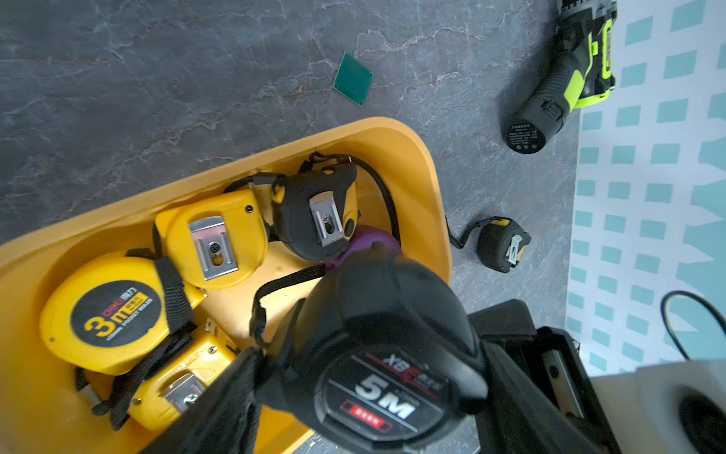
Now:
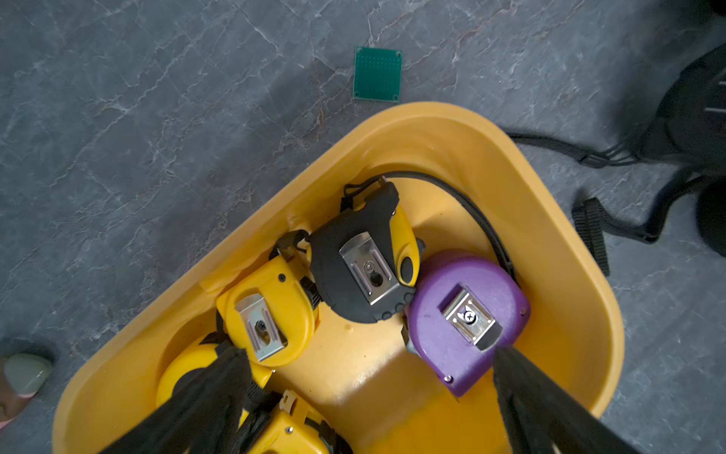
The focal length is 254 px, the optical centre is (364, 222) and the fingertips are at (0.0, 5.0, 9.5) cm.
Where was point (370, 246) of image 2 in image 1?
[331, 203]
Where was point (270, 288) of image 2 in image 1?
[234, 216]
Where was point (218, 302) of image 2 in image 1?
[160, 217]
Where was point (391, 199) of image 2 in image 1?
[352, 175]
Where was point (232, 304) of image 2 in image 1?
[184, 222]
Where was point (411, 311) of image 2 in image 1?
[340, 260]
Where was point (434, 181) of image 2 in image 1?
[372, 173]
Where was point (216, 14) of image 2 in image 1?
out of view
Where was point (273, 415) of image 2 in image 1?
[196, 337]
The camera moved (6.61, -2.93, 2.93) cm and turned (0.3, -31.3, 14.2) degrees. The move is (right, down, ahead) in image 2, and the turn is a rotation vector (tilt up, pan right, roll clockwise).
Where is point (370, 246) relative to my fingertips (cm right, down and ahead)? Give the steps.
In image 1: (331, 203)
Lens distortion: small
With the camera's turn undone = (331, 203) rotated by (-0.3, 31.3, -14.2) degrees = (471, 194)
Shift in x = 471 - 370 = 101 px
Pixels from centre = 471 - 364 = 107 px
Depth = (focal length * move right - pixels from centre * move ahead) / shift = (254 * 6.61 - 107 * 2.93) / 101 = (1678.94 - 313.51) / 101 = 1365.43 / 101 = 13.5 cm
Right of the camera = (x - centre x) * depth / focal length = (370 - 364) * 13.5 / 254 = 0.3 cm
Down from the camera = (y - centre y) * depth / focal length = (246 - 222) * 13.5 / 254 = 1.3 cm
From the fingertips = (right, down, depth) - fingertips = (0.3, 1.3, 13.5) - (0.0, 5.0, 9.5) = (0.3, -3.7, 4.0) cm
Between the fingers? no
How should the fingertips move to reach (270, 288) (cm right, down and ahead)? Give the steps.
In image 1: (234, 216)
Lens distortion: small
With the camera's turn undone = (234, 216) rotated by (-0.3, 31.3, -14.2) degrees = (384, 230)
Shift in x = 384 - 270 = 114 px
Pixels from centre = 384 - 364 = 20 px
Depth = (focal length * move right - pixels from centre * move ahead) / shift = (254 * 6.61 - 20 * 2.93) / 114 = (1678.94 - 58.6) / 114 = 1620.34 / 114 = 14.2 cm
Right of the camera ≈ -5.2 cm
Down from the camera ≈ 3.5 cm
From the fingertips = (right, down, depth) - fingertips = (-5.2, 3.5, 14.2) - (0.0, 5.0, 9.5) = (-5.2, -1.5, 4.7) cm
Between the fingers? no
